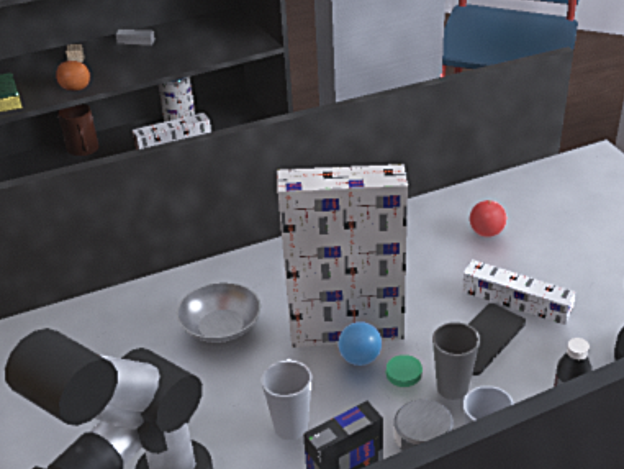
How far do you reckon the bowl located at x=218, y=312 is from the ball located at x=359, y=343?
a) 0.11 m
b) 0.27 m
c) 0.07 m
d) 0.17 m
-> b) 0.27 m
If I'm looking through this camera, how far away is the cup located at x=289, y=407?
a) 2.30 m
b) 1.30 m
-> b) 1.30 m
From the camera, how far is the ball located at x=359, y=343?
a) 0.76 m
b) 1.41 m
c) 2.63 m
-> b) 1.41 m
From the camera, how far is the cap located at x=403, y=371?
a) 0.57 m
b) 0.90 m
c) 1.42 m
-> c) 1.42 m
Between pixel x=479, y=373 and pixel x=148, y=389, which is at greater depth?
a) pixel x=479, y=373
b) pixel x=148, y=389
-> a) pixel x=479, y=373
